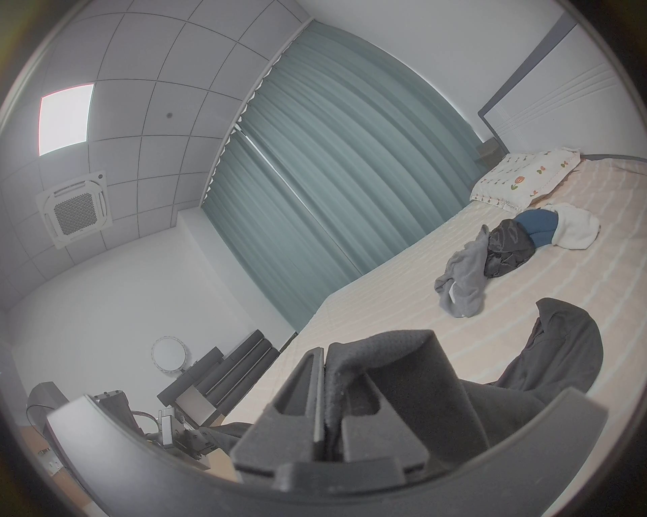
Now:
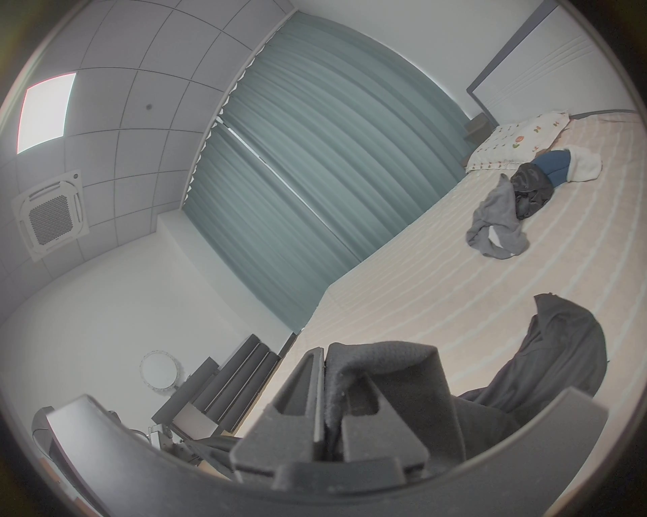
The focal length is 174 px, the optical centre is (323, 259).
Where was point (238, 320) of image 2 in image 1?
[245, 316]
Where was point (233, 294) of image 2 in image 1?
[243, 291]
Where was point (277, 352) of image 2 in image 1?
[278, 349]
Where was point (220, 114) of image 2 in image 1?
[239, 122]
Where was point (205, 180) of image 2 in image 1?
[223, 183]
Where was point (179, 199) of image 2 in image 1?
[199, 198]
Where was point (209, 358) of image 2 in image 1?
[216, 348]
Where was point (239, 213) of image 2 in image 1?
[253, 218]
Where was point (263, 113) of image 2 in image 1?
[278, 124]
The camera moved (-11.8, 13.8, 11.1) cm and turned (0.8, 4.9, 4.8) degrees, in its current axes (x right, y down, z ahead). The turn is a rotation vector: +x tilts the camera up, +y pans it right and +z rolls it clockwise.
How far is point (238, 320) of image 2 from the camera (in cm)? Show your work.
Same point in image 1: (245, 316)
Lens distortion: too large to triangulate
Estimated depth ≈ 221.8 cm
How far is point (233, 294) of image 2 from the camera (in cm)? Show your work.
Same point in image 1: (243, 291)
Lens distortion: too large to triangulate
Estimated depth ≈ 234.0 cm
